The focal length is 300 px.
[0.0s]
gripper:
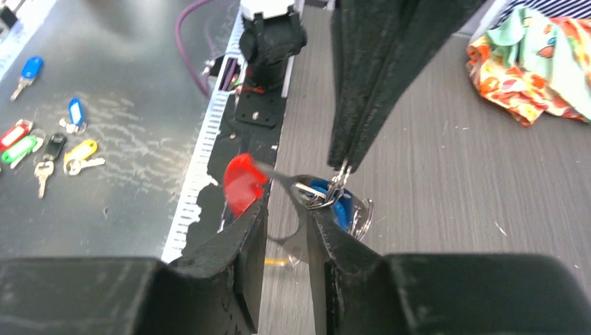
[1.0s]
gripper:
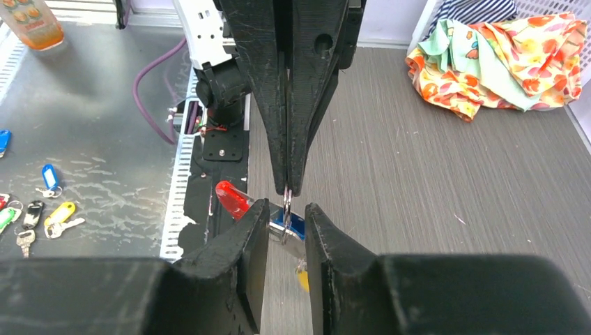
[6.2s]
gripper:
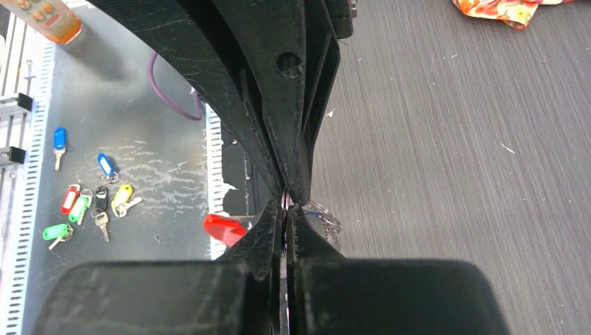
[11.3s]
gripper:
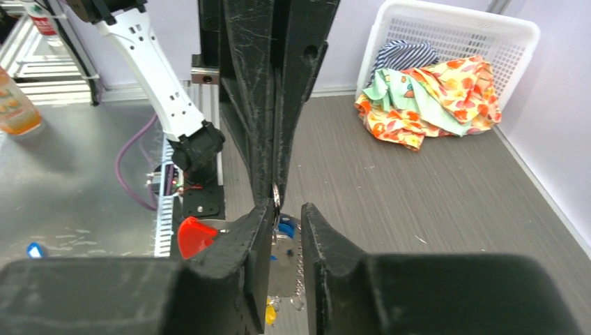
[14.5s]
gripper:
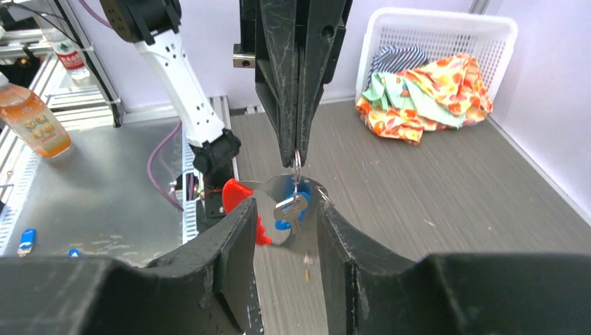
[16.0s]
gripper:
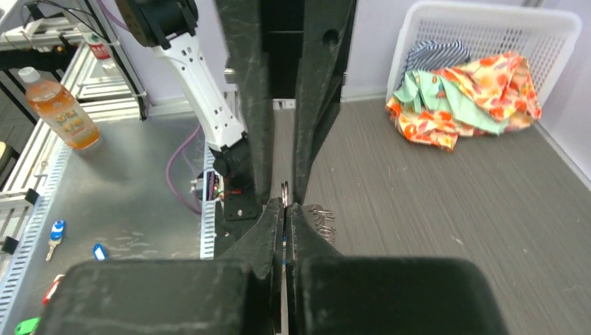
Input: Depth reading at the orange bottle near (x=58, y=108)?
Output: I'd estimate 65.0 centimetres.
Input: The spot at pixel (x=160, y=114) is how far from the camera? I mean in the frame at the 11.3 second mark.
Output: That's 48.6 centimetres.
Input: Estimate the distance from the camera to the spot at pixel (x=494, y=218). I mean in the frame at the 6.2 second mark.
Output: About 45.8 centimetres.
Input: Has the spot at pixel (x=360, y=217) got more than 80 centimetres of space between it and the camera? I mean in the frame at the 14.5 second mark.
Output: No.
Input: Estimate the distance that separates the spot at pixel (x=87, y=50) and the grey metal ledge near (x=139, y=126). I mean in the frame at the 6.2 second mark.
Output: The distance is about 23.7 centimetres.
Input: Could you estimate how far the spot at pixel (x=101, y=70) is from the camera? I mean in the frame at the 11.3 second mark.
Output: 72.2 centimetres from the camera.
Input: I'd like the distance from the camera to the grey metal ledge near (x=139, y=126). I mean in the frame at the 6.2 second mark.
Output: The camera is 57.3 centimetres from the grey metal ledge near (x=139, y=126).
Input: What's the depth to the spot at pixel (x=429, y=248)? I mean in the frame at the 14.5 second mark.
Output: Roughly 58.9 centimetres.
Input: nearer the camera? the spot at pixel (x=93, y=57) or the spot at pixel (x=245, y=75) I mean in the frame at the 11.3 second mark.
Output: The closer one is the spot at pixel (x=245, y=75).
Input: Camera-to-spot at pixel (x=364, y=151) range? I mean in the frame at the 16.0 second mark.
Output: 72.4 centimetres or so.
